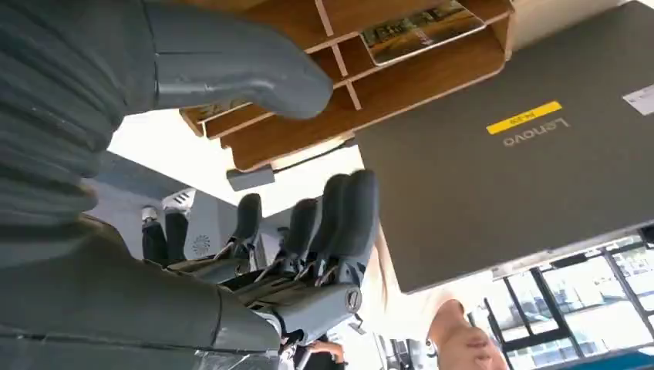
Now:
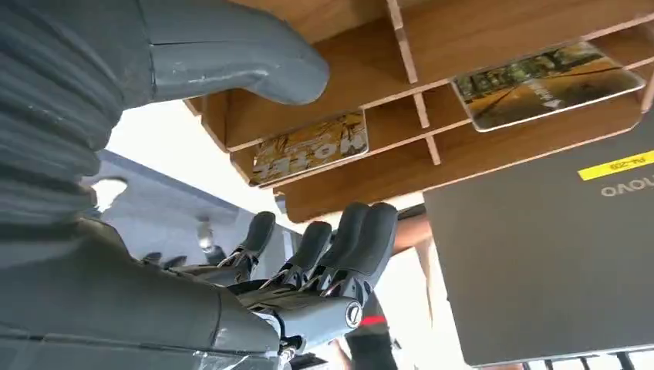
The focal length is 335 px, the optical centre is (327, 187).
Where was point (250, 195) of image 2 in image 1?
[203, 173]
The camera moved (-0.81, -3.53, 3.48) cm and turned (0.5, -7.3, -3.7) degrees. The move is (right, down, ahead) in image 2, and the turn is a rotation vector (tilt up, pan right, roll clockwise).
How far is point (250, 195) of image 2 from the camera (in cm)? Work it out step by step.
Match in image 1: (203, 173)
Lens distortion: small
Without the rotation = (203, 173) rotated by (-0.5, 7.3, 3.7) degrees = (251, 170)
Disparity in y = 170 - 195 = -25 px
Pixels from centre = 170 - 187 = -17 px
Depth = (focal length * move down - pixels from centre * move ahead) / disparity = (335 * (-3.53) - (-17) * 3.48) / (-25) = (-1182.55 - (-59.16)) / (-25) = -1123.39 / (-25) = 44.9 cm
